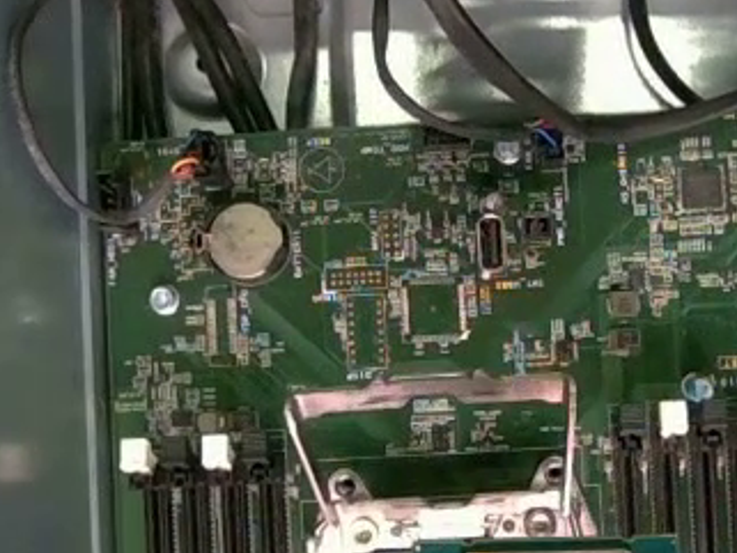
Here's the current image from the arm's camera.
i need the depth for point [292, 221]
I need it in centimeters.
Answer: 25.2 centimeters
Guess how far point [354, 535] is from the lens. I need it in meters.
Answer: 0.237 meters
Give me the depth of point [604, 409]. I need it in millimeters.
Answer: 235 millimeters
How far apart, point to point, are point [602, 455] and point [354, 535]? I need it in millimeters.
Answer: 69 millimeters
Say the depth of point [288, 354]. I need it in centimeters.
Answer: 24.8 centimeters
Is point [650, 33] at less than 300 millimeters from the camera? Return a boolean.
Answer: true
